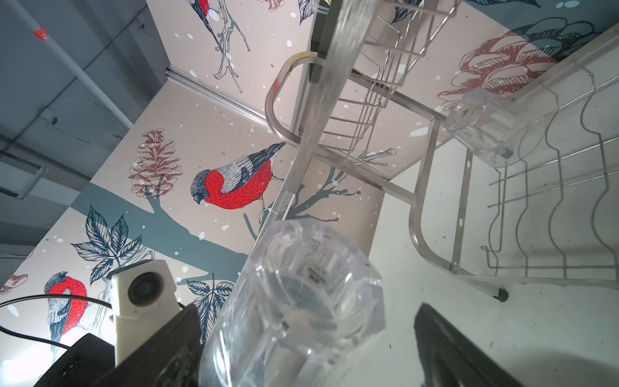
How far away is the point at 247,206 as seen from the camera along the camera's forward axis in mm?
775

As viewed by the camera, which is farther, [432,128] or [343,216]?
[343,216]

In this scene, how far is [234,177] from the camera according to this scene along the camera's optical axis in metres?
0.794

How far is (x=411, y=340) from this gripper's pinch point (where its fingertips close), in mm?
442

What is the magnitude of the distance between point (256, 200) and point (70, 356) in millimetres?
615

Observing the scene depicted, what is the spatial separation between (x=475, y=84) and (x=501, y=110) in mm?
248

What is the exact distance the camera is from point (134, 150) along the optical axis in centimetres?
74.9

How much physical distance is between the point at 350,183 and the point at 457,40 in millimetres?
527

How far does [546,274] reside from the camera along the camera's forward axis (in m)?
0.265

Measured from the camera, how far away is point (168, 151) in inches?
30.37

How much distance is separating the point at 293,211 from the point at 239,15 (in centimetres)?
56.9

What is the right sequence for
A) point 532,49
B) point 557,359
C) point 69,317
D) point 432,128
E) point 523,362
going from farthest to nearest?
1. point 69,317
2. point 532,49
3. point 432,128
4. point 523,362
5. point 557,359

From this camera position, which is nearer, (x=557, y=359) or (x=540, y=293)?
(x=557, y=359)

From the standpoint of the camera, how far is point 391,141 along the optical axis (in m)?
0.721

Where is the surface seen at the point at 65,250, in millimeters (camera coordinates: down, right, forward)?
(164, -713, 635)

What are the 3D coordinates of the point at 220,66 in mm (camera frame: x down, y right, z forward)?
(-393, -299, 736)

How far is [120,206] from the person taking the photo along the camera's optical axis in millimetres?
695

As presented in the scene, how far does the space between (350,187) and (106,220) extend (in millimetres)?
829

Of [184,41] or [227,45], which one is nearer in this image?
[227,45]

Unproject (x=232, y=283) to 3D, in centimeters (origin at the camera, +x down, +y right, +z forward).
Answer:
(27.9, -24.3, 69.6)

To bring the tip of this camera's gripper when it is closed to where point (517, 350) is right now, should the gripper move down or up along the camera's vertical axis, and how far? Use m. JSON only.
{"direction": "down", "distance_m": 0.130}

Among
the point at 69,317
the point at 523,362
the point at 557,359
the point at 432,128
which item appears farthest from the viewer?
the point at 69,317

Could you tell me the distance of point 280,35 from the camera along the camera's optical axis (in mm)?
569

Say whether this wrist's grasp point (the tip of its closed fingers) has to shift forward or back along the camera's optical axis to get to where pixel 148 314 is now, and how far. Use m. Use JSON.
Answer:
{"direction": "forward", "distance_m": 0.063}

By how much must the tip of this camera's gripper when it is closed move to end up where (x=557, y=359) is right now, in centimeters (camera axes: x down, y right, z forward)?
(11.5, 26.2, 13.2)

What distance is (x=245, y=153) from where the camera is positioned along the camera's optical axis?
32.53 inches

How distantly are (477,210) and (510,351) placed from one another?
8.20 inches
